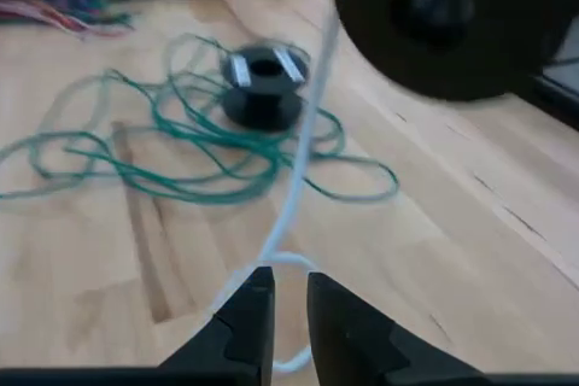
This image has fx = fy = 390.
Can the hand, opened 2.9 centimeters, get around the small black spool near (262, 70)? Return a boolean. false
